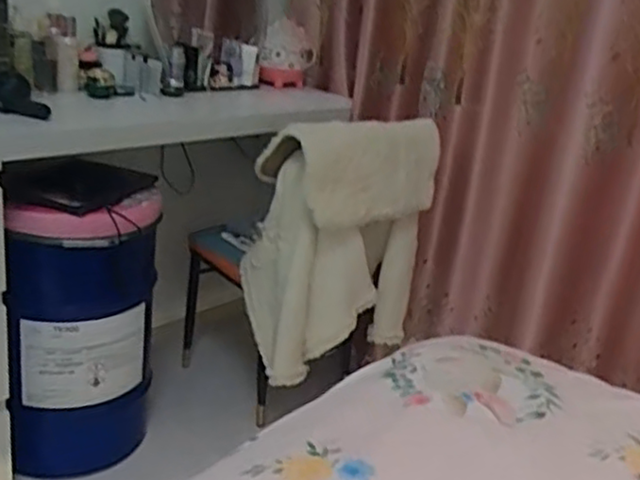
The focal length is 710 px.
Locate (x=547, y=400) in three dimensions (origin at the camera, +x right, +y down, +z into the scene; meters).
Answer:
(0.354, 0.249, 1.089)

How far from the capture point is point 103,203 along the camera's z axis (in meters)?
1.366

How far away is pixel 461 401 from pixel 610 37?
0.896m

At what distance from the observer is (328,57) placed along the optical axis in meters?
1.971

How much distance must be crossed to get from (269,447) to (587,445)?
0.450m

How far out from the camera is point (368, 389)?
1.079m

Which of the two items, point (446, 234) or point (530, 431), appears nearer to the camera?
point (530, 431)

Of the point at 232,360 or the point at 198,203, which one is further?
the point at 232,360

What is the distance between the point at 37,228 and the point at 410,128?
2.682ft

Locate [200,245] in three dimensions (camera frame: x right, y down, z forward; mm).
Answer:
(-299, 14, 1787)

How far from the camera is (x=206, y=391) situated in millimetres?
1905

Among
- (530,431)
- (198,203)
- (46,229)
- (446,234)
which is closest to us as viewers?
(530,431)

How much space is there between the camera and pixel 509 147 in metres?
1.795

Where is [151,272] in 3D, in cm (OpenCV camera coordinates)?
(-34.3, 6.6, 145.4)

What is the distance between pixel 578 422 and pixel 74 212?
0.932m

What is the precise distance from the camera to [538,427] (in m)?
1.021

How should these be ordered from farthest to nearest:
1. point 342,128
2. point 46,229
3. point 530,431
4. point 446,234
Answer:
point 446,234
point 342,128
point 46,229
point 530,431

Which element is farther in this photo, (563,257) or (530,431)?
(563,257)

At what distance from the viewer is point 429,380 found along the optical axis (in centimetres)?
109.8

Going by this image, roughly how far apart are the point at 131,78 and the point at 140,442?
0.809 metres

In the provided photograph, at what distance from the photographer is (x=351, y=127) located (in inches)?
59.61

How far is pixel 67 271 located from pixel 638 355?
1246 mm

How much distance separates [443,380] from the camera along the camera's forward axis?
1.094m
